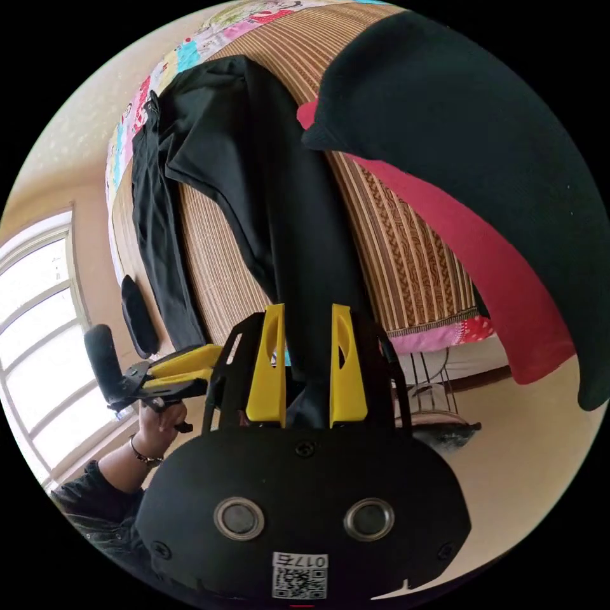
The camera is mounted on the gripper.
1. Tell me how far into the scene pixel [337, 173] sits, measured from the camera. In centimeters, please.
Its depth is about 15.9 centimeters.
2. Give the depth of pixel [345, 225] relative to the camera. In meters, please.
Around 0.177 meters.
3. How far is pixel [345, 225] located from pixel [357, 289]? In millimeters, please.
About 72 millimeters.
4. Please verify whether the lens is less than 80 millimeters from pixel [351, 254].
No.
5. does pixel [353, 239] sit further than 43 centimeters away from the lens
No.
